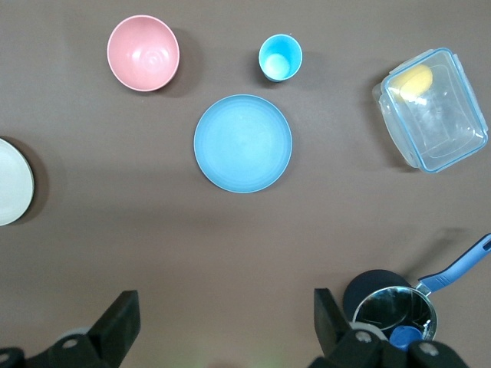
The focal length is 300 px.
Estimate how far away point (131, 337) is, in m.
0.140
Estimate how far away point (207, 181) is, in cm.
63.6
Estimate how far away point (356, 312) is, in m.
0.584
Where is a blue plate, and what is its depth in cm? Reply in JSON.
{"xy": [242, 142], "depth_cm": 62.0}
